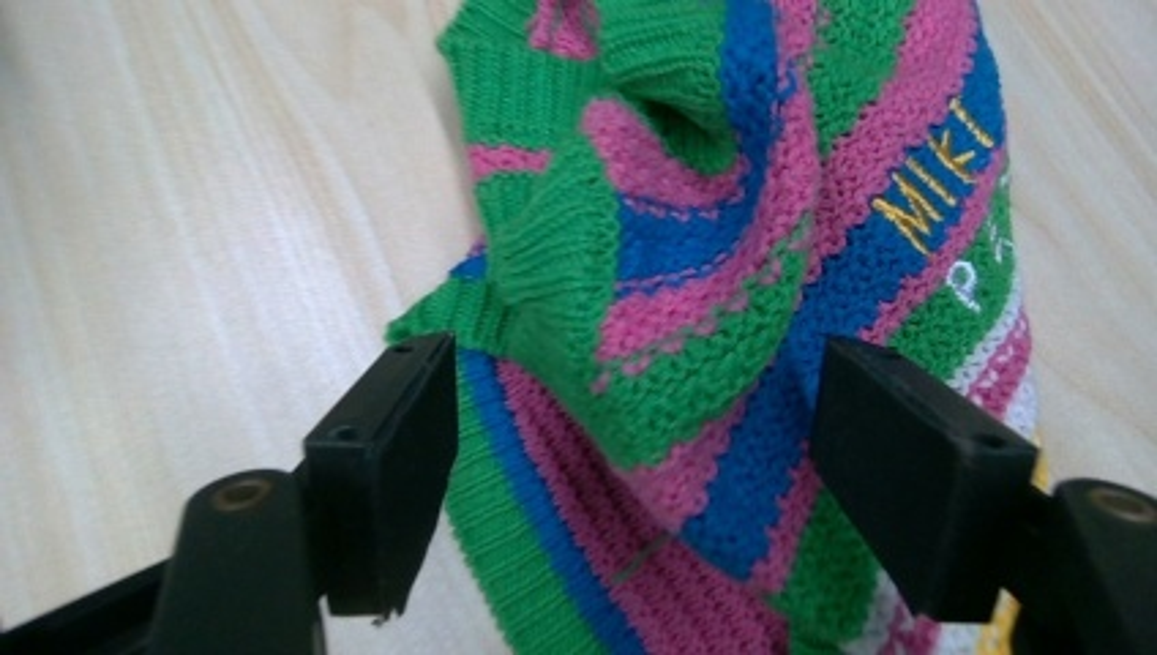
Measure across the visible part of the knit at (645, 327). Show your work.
True size ~ 13.0 cm
Edges: (388, 327), (1027, 327)
Size in the image = 1027 - 388 = 639 px
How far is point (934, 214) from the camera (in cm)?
10.2
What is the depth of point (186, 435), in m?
0.14
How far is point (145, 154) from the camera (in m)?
0.15
